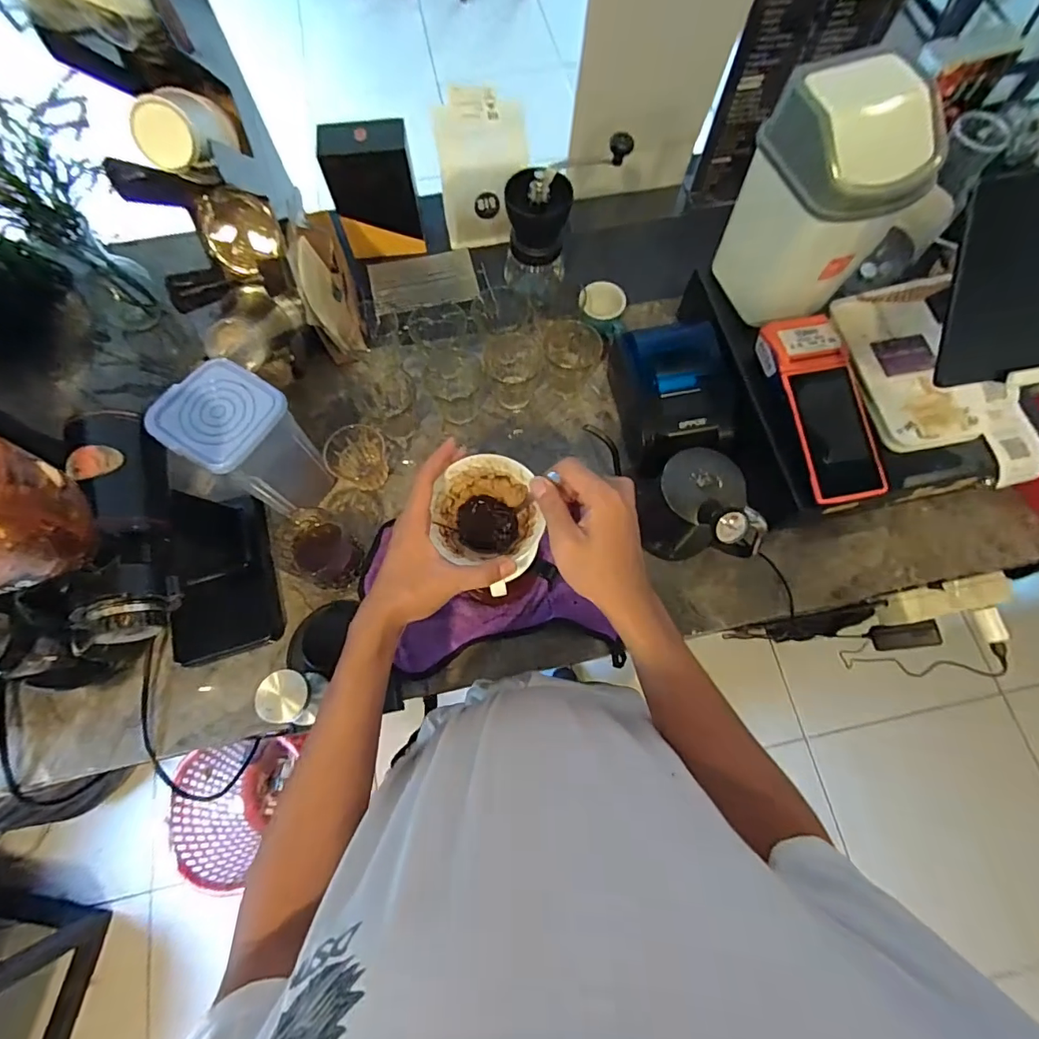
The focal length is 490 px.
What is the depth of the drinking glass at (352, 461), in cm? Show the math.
Edge pixels: (322, 456), (389, 456)
True size ≈ 8.8 cm
Size in the image = 389 - 322 = 67 px
Depth = focal length · true size / size in the image = 490 · 8.8 / 67 = 64.4 cm
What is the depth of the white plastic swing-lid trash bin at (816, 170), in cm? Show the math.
Edge pixels: (922, 70), (721, 288)
True size ≈ 31.9 cm
Size in the image = √((922 - 721)² + (288 - 70)²) = 297 px
Depth = focal length · true size / size in the image = 490 · 31.9 / 297 = 52.6 cm
